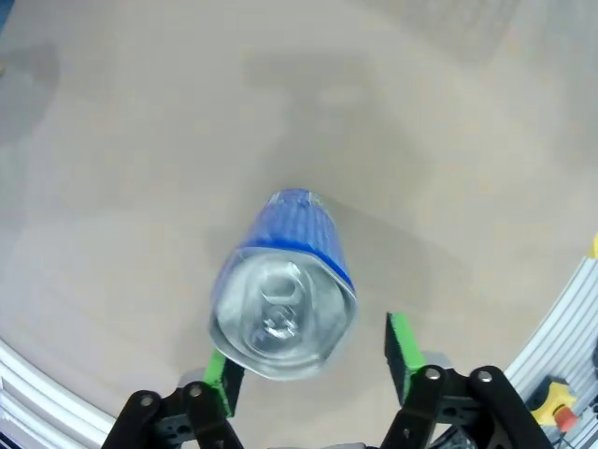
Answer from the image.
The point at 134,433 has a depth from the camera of 0.08 meters.
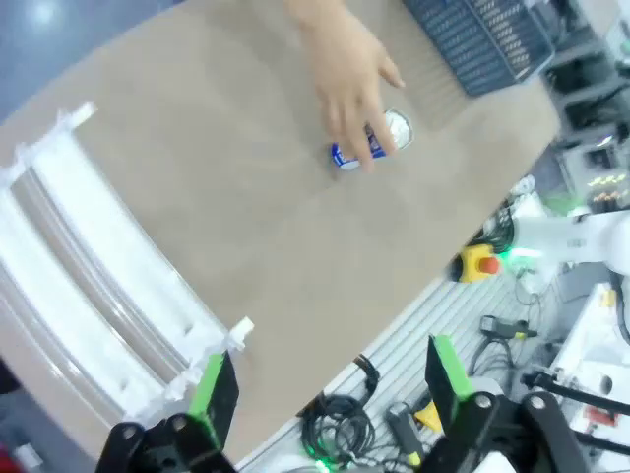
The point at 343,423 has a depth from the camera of 0.65 meters.
